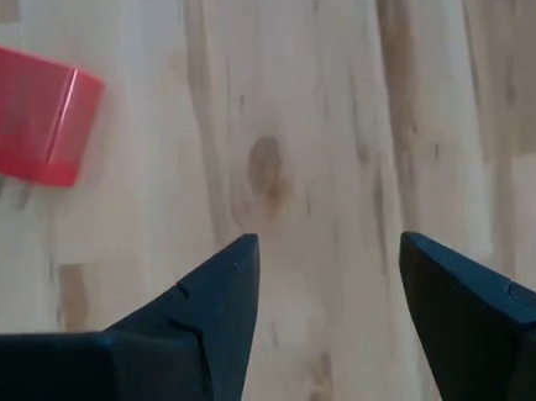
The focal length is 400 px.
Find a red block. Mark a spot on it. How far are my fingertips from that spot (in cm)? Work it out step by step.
Where the fingertips would meet: pixel (337, 247), depth ≈ 10.9 cm
Red block: pixel (35, 96), depth ≈ 17.7 cm
Ahead = object depth - fingertip depth = 17.7 - 10.9 = 6.8 cm
Right of the fingertips ≈ -12.9 cm
Down from the fingertips ≈ -5.6 cm
Distance = sqrt(ahead^2 + right^2 + down^2) = sqrt(6.8^2 + (-12.9)^2 + (-5.6)^2) = 15.6 cm
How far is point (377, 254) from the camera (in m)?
0.202
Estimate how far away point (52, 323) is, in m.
0.202
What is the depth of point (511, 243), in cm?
20.2
